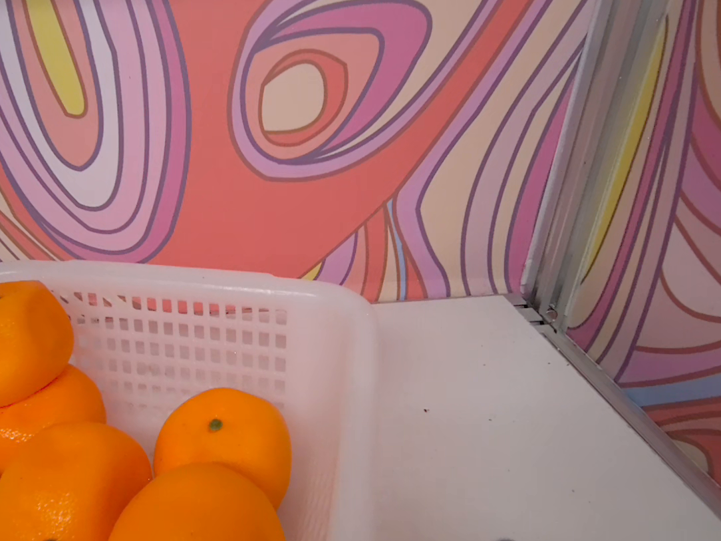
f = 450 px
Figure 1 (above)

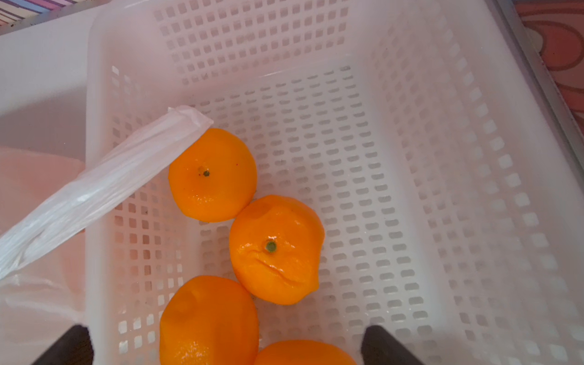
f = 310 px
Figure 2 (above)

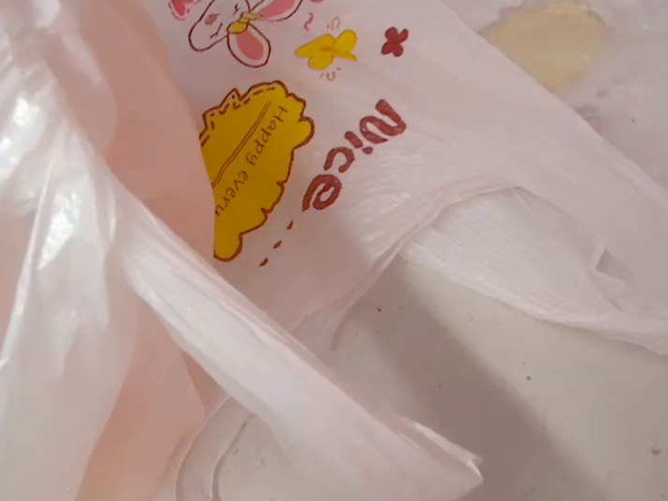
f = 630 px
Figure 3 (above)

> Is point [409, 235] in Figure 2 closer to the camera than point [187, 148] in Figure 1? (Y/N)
Y
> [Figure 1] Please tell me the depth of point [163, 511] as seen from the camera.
around 151 millimeters
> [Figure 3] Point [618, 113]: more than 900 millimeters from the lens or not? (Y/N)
N
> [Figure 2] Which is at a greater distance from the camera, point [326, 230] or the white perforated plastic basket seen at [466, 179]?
point [326, 230]
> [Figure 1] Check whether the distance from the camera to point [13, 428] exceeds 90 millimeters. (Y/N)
Y
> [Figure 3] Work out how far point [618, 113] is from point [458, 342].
around 162 millimeters
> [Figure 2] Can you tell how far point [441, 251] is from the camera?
around 268 millimeters
